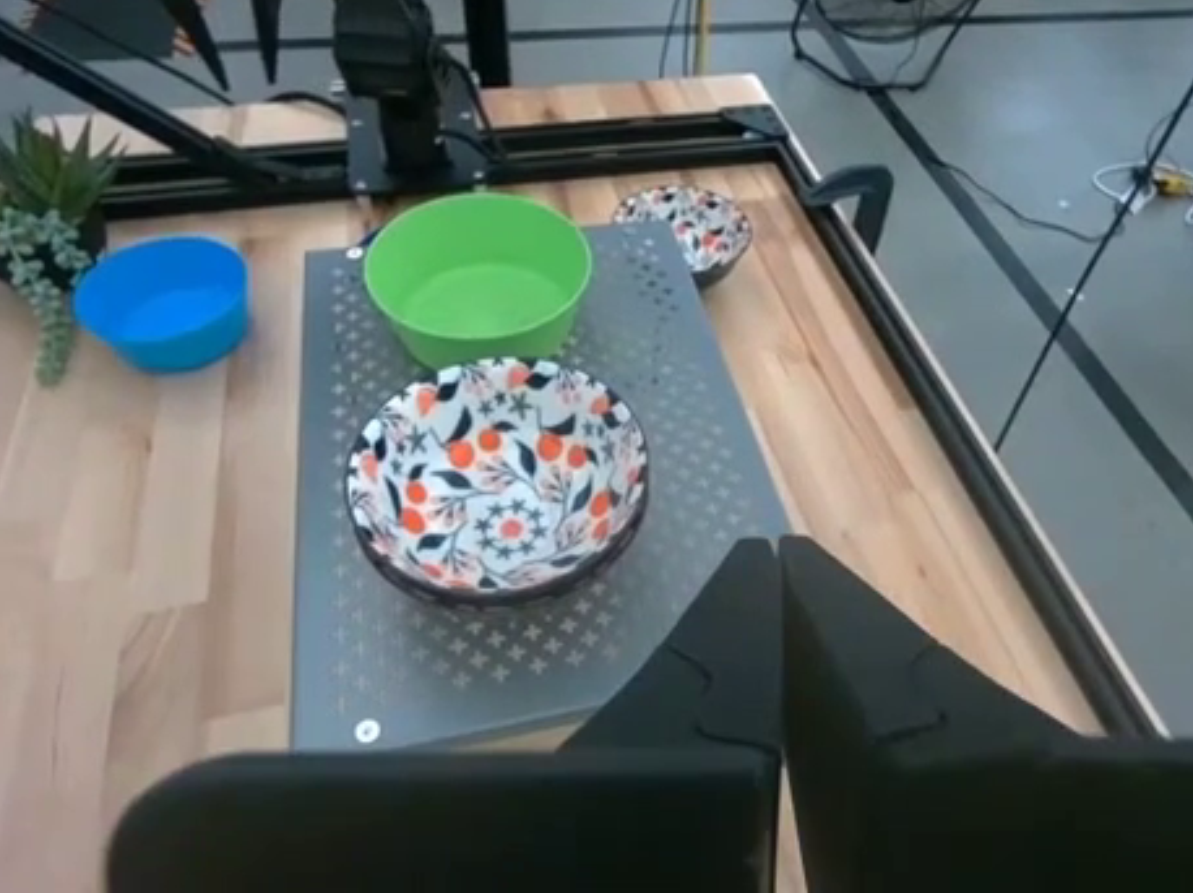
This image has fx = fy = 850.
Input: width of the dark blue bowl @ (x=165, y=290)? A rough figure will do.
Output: Close to 12 centimeters.
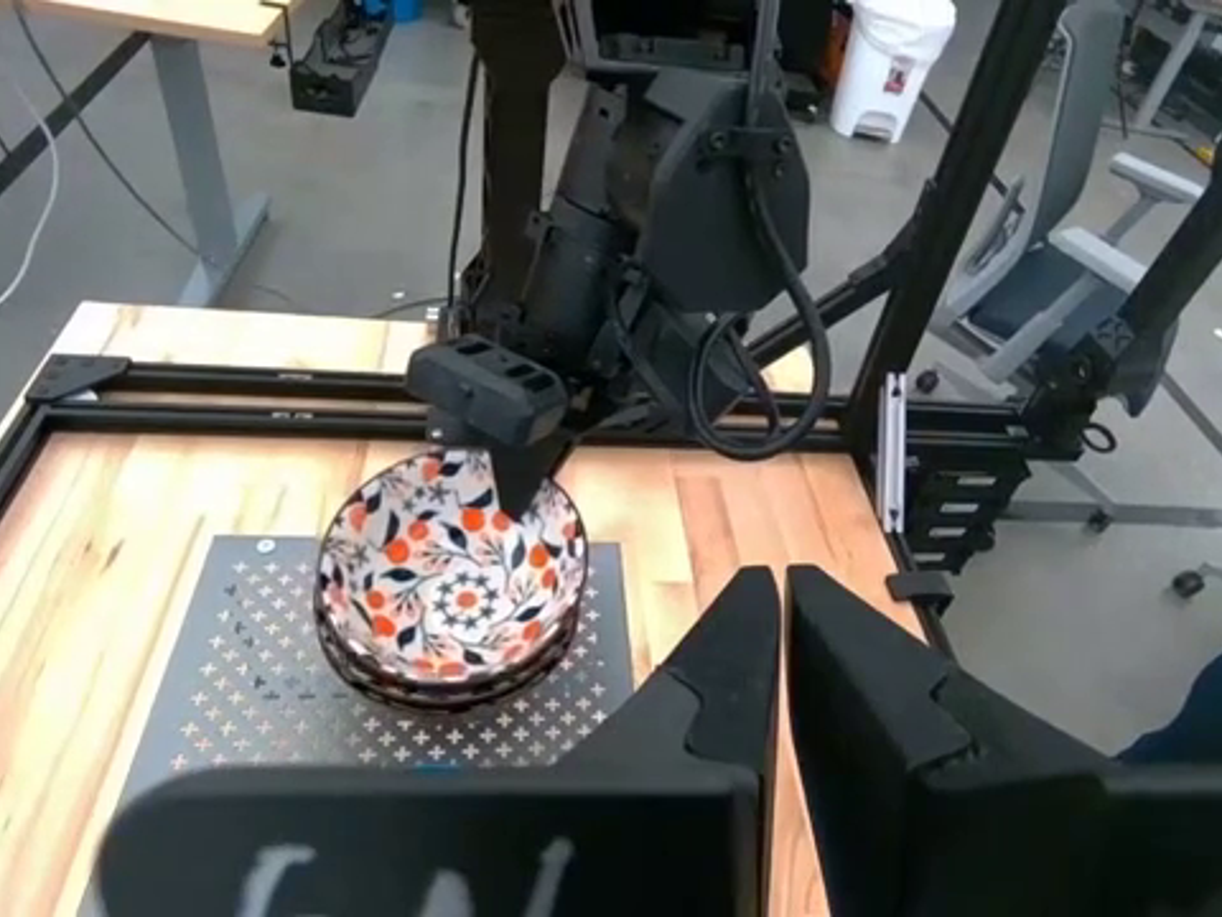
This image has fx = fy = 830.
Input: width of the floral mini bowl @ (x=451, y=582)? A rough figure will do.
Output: Close to 13 centimeters.
